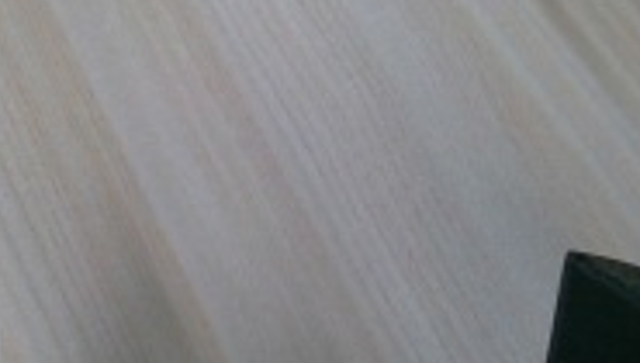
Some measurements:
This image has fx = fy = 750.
Q1. From where this photo was taken, how far away is pixel column 513, row 330?
A1. About 15.5 centimetres

Q2. From where this photo was taken, how far away is pixel column 1, row 205?
A2. About 14.5 centimetres

Q3. How far are pixel column 140, row 77 and pixel column 198, row 354 from each other?
A3. About 6.0 centimetres

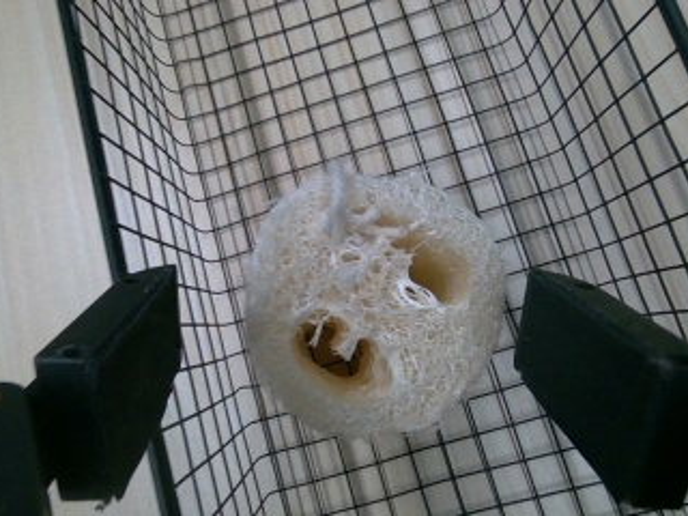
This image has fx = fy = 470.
Q4. From where this photo was taken, how far away is pixel column 22, row 54?
A4. About 20.8 centimetres

Q5. From where this photo was taken, how far away is pixel column 95, row 237?
A5. About 19.5 centimetres

Q6. How far are pixel column 357, row 192 and pixel column 347, row 252 from each other?
A6. About 1.4 centimetres

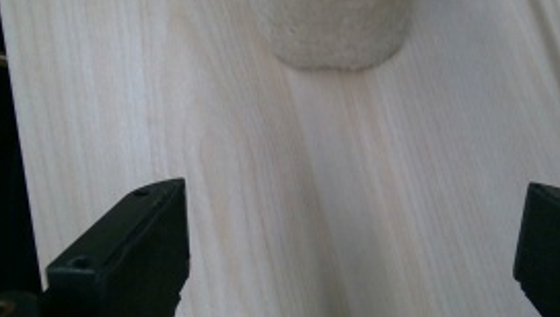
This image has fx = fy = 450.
Q7. From where this photo was taken, how far away is pixel column 149, row 91?
A7. About 17.8 centimetres

Q8. From where this photo was taken, how far away is pixel column 311, row 225?
A8. About 16.3 centimetres

Q9. How far are pixel column 491, row 159 and pixel column 534, row 245 from each other?
A9. About 8.0 centimetres

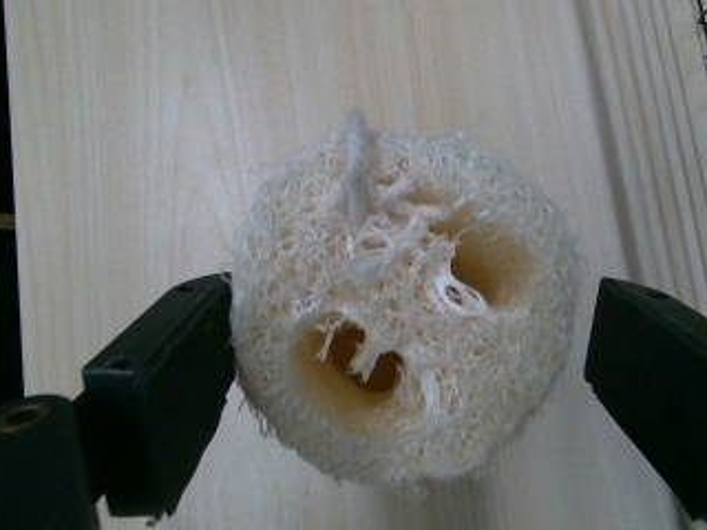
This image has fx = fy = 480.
Q10. From where this photo was taken, how far away is pixel column 250, row 104?
A10. About 17.1 centimetres

Q11. From where this photo was taken, how far away is pixel column 524, row 38?
A11. About 16.3 centimetres

Q12. How far are pixel column 250, row 104 and pixel column 524, row 38 from each other?
A12. About 9.8 centimetres

